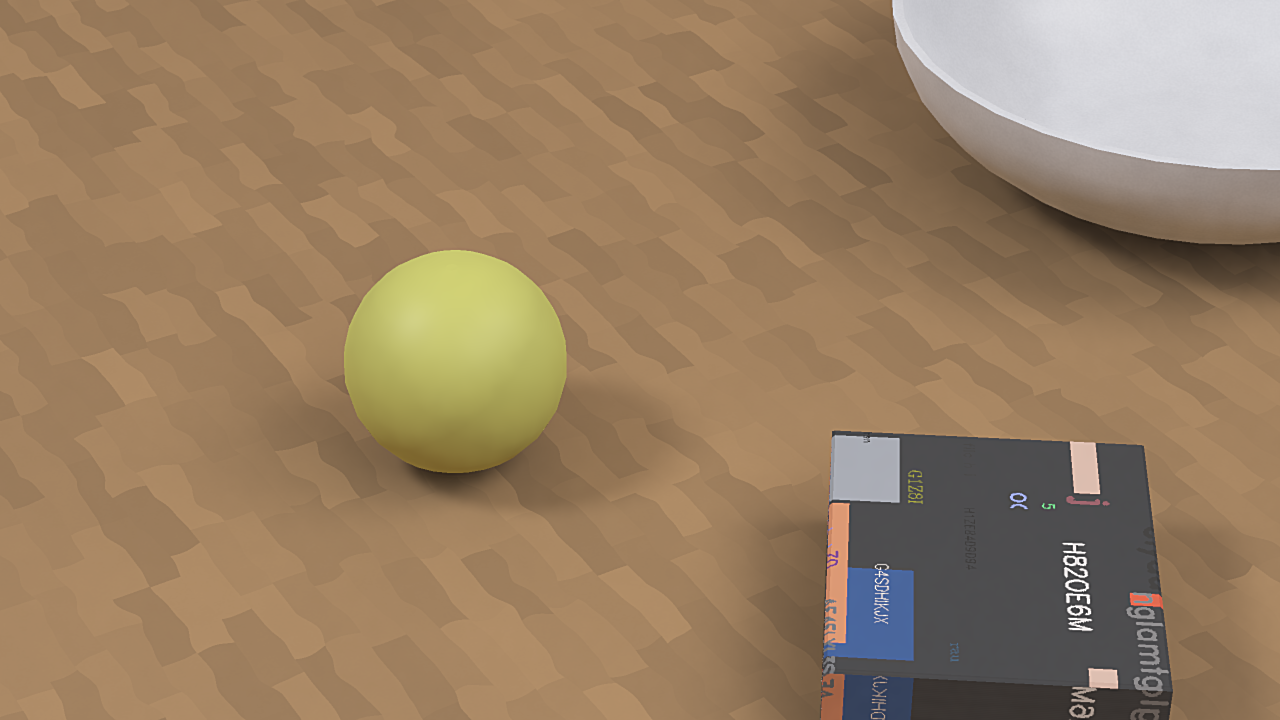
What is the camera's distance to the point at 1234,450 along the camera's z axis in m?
0.744

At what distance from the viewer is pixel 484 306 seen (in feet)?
2.307

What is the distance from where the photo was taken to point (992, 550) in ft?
2.174

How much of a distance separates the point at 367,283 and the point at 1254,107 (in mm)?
286

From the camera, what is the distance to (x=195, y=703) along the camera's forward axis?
660mm

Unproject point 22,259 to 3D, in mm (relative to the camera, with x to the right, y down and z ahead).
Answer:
(-177, -29, 820)

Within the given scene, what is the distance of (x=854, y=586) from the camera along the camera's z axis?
0.651 metres

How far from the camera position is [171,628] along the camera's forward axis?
0.683m

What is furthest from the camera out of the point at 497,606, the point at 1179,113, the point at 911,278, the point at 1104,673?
the point at 1179,113

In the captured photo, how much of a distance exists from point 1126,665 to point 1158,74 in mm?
322

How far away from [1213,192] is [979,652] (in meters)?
0.192

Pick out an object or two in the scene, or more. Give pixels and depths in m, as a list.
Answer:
- ball (455,361): 0.698 m

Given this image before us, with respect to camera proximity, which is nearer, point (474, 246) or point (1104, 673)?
point (1104, 673)

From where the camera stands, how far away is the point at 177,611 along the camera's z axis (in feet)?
2.258

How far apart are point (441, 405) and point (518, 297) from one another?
0.111 ft

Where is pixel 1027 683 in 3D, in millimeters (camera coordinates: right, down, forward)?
(85, 71, 625)

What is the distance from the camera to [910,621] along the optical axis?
0.641 metres

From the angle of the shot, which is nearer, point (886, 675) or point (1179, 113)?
point (886, 675)
